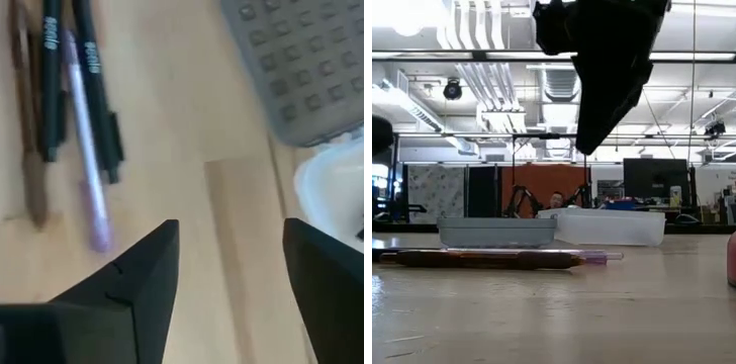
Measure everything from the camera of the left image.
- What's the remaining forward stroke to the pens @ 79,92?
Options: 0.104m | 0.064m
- 0.104m
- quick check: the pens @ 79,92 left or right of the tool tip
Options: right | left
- left
